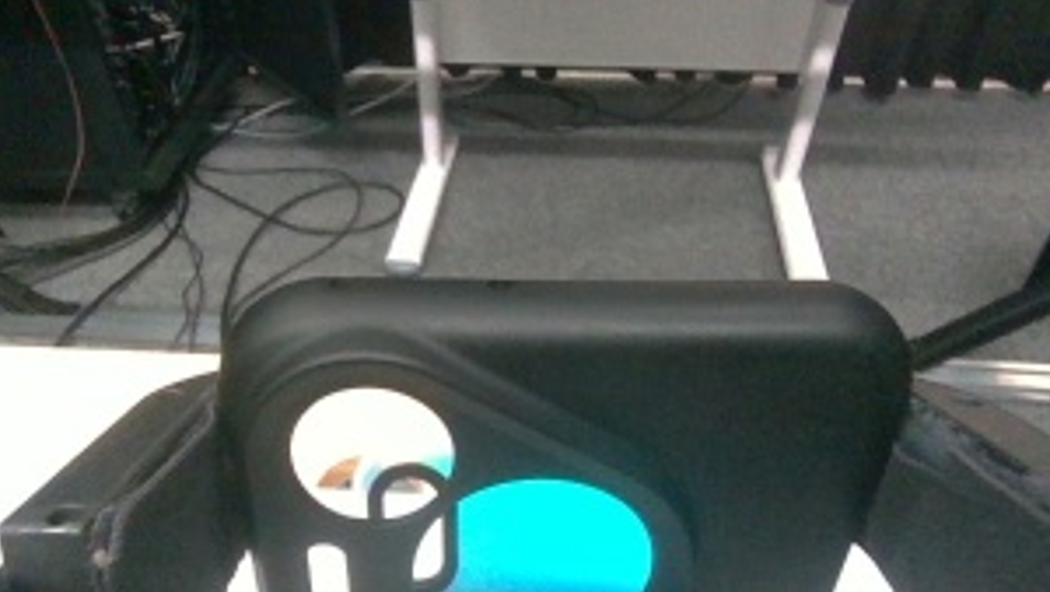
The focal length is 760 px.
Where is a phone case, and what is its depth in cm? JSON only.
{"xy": [558, 569], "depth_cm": 9.0}
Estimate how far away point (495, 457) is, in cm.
8.3
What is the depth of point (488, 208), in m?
1.612
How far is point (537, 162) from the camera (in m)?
1.730
